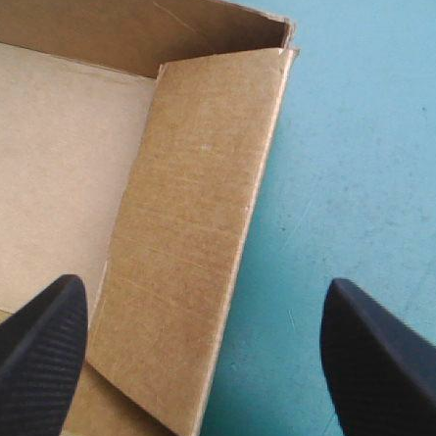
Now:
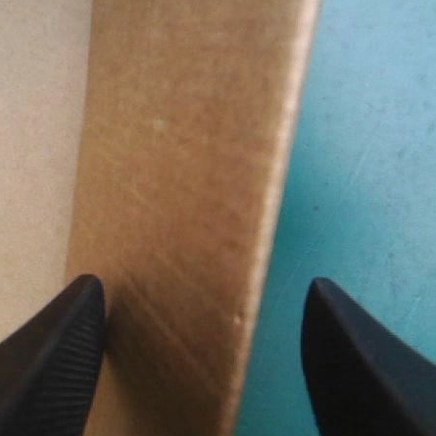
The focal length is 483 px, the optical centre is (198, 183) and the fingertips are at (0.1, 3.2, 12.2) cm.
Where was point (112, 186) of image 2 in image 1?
[166, 180]
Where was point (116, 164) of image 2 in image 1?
[170, 169]
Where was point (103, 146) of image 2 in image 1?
[158, 163]
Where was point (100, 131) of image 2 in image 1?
[156, 157]
